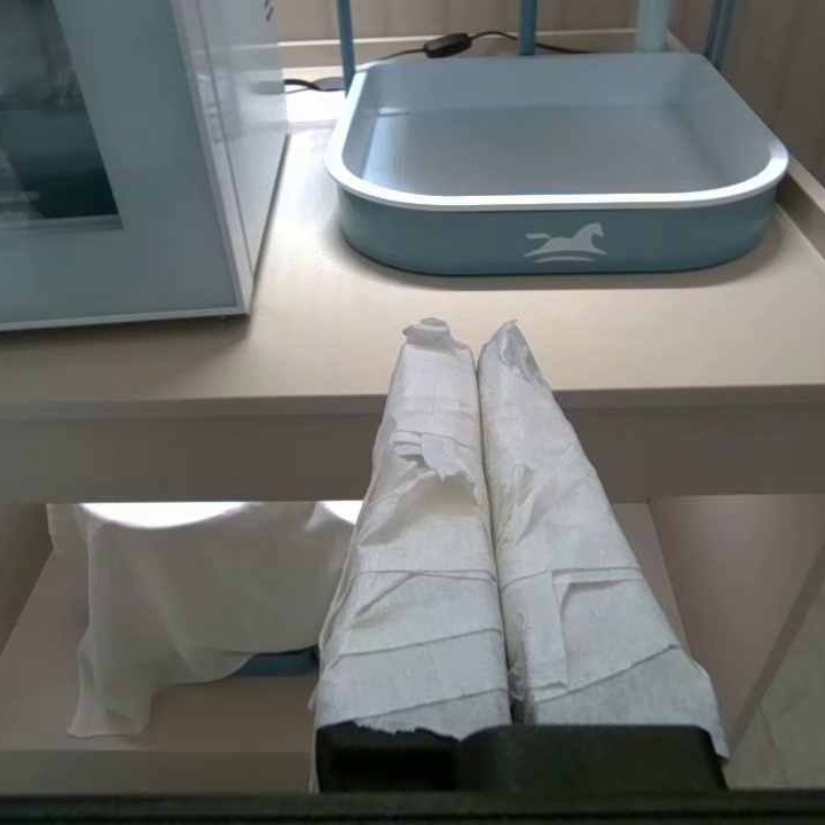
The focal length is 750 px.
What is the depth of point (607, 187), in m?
0.647
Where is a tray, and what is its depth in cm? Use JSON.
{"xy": [586, 162], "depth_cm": 69.3}
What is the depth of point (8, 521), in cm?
91.4
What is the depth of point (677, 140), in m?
0.708
